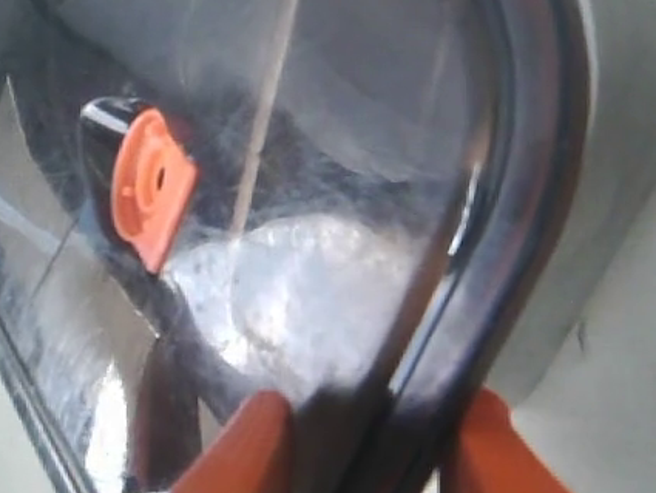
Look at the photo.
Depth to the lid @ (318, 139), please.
13.5 centimetres
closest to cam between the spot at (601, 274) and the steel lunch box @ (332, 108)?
the steel lunch box @ (332, 108)
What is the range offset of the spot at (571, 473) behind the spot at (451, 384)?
9.1 centimetres
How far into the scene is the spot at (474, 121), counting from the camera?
10.9 centimetres
